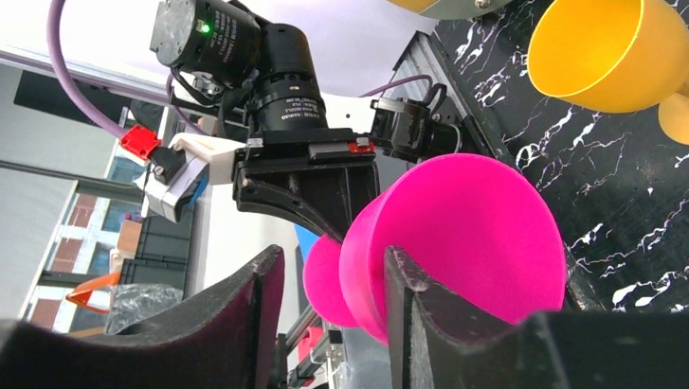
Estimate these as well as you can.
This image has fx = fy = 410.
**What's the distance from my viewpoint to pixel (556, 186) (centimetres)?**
around 45.6 centimetres

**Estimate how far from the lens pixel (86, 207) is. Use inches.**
around 115.9 inches

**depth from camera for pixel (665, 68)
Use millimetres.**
around 254 millimetres

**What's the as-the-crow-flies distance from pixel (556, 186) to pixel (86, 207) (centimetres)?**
around 324.2 centimetres

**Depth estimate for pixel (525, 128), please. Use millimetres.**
around 513 millimetres

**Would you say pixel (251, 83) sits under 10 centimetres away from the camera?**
nope

